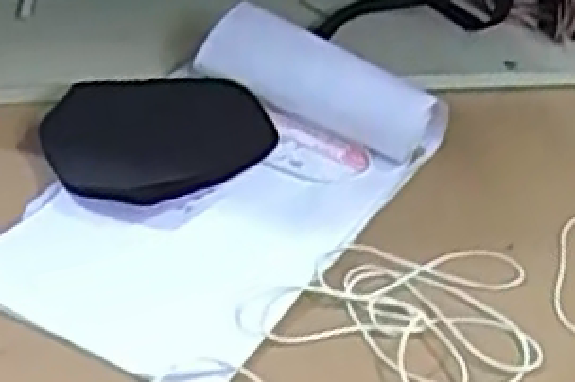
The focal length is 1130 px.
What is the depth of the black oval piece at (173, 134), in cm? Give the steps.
Opposite edges: (40, 146), (279, 137)
Real size ≈ 12.2 cm
Size in pixels = sqrt((279 - 40)^2 + (146 - 137)^2) = 239 px
Depth = focal length * real size / size in pixels = 1130 * 12.2 / 239 = 57.7 cm
